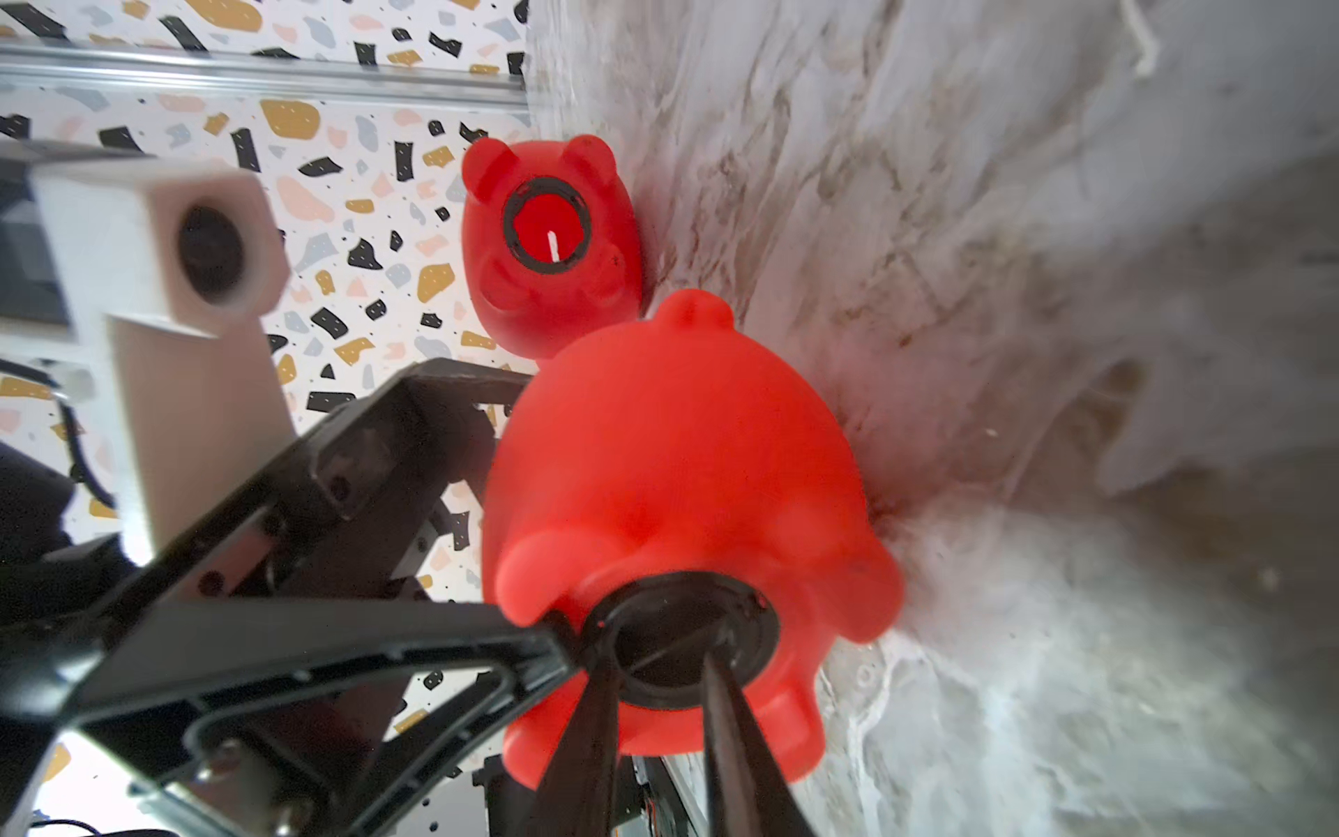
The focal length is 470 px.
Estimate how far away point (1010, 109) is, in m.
0.086
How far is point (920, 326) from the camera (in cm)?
10.9
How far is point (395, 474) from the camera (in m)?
0.167
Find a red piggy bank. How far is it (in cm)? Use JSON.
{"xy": [676, 521], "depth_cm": 8.6}
